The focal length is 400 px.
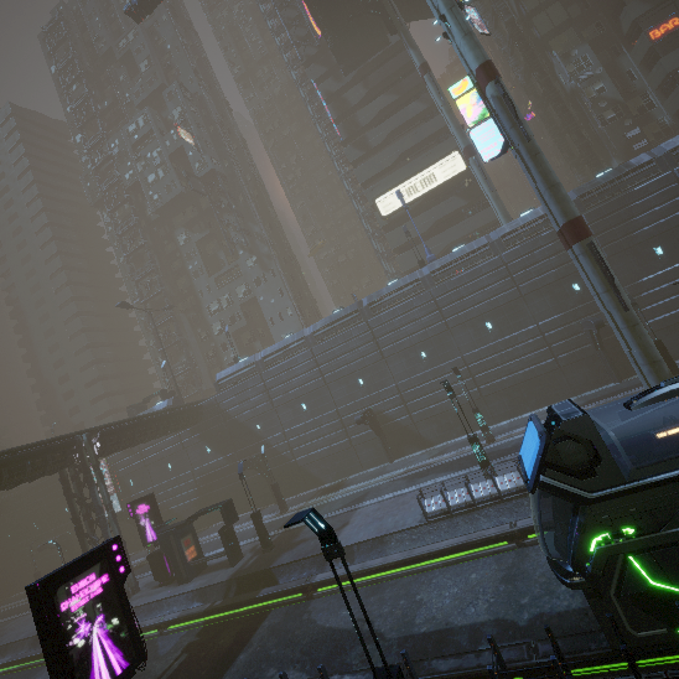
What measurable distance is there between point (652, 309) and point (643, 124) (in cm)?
2247

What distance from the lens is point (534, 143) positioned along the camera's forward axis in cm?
1888

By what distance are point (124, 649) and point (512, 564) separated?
12979 mm

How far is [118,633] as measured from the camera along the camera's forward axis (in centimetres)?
1054

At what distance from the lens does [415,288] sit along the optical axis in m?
34.0

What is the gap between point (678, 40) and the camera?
1382 inches

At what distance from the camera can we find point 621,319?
1804 cm

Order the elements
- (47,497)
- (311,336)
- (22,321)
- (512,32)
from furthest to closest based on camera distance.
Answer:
(22,321), (47,497), (512,32), (311,336)

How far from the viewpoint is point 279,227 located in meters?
62.2

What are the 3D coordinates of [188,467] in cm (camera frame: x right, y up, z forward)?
(-1614, -1364, 4240)

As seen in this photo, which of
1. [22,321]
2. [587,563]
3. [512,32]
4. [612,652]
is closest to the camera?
[587,563]

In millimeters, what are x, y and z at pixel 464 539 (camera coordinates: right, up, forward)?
(5165, -8322, 17014)

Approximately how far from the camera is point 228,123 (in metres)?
62.8

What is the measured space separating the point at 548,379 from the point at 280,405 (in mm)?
23151

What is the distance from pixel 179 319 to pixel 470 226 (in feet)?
137

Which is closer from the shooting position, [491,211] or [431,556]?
[431,556]

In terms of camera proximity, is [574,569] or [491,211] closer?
[574,569]

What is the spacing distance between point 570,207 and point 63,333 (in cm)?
7762

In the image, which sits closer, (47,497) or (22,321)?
(47,497)

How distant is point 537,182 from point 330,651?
72.5 ft

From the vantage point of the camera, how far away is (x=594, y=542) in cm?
857

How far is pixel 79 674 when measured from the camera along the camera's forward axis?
948 centimetres

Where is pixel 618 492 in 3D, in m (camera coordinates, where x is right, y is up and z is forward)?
(5.68, -3.10, 8.37)
